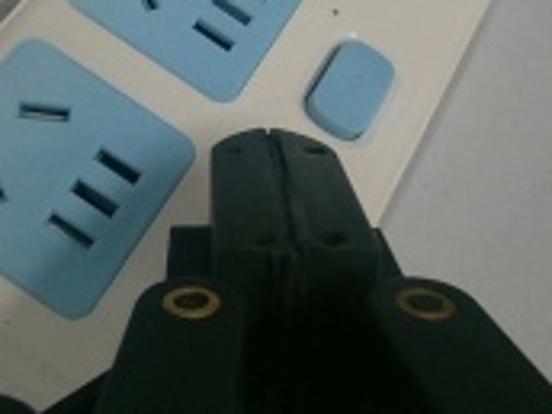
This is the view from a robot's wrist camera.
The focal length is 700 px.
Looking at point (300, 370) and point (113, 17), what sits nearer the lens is point (300, 370).
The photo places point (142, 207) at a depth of 107 millimetres.
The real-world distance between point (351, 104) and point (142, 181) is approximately 40 millimetres.
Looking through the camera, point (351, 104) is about 123 millimetres away.
